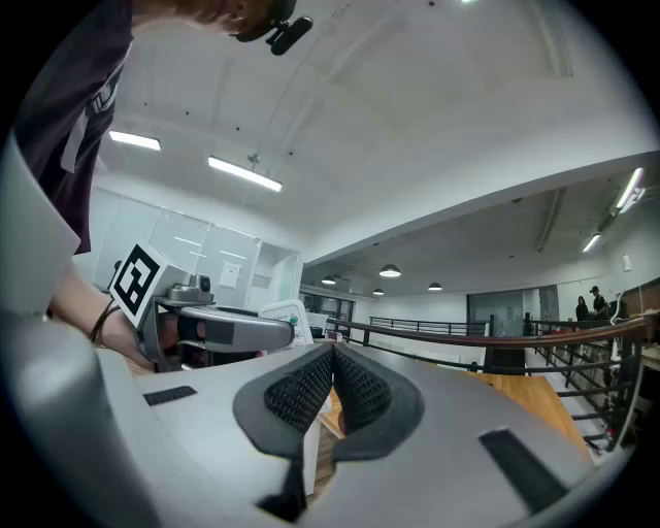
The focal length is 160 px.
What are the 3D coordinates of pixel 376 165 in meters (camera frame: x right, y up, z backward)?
(0.917, 2.022, -2.803)

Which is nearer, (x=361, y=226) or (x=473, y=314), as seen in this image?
(x=361, y=226)

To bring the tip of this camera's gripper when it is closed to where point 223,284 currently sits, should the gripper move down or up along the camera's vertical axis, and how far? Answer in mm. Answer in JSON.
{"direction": "down", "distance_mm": 399}

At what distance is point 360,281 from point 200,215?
7.644 meters

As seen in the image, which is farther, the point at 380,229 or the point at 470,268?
the point at 470,268

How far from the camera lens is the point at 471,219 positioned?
136.78 inches

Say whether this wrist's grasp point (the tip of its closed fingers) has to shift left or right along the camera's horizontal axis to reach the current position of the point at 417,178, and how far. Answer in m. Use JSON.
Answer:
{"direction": "right", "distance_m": 1.231}

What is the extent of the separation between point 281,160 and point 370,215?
2485mm

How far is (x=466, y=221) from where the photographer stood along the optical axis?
3.616m

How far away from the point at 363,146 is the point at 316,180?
1.450m

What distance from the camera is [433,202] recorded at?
1.624 metres

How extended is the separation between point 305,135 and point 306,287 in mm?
6261

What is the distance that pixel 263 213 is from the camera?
393.6cm

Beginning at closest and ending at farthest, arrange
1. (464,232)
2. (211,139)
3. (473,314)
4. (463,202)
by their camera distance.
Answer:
(463,202) → (211,139) → (464,232) → (473,314)

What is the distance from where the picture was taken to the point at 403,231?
2100mm

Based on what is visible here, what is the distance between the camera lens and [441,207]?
151.9 centimetres

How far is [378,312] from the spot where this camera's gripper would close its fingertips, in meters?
10.069

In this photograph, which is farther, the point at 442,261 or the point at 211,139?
the point at 442,261

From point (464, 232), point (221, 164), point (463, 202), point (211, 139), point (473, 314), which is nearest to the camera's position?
point (463, 202)

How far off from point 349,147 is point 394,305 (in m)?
8.317

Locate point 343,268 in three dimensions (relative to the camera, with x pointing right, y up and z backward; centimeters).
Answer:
(64.4, -23.3, -834.3)

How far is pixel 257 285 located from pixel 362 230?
305.1 centimetres

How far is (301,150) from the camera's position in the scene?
2.854 meters

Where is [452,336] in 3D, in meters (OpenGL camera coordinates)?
(1.108, -0.668, -1.149)

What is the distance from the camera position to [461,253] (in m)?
5.202

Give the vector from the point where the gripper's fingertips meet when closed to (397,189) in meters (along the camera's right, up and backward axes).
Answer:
(1.033, 1.231, -2.088)

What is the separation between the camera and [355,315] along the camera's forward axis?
1008.7cm
